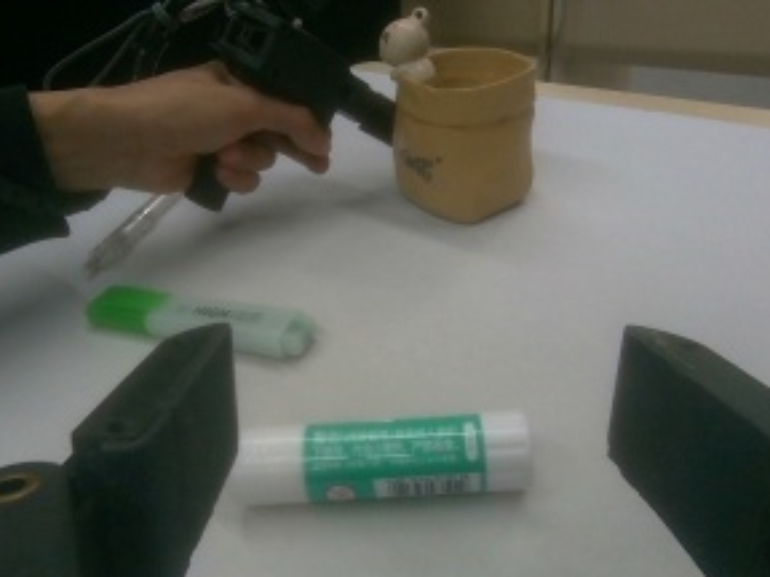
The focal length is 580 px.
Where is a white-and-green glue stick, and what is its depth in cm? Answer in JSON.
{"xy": [386, 455], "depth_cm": 18.2}
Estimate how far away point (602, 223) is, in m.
0.321
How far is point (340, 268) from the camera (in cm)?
31.4
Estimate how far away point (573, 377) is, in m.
0.232
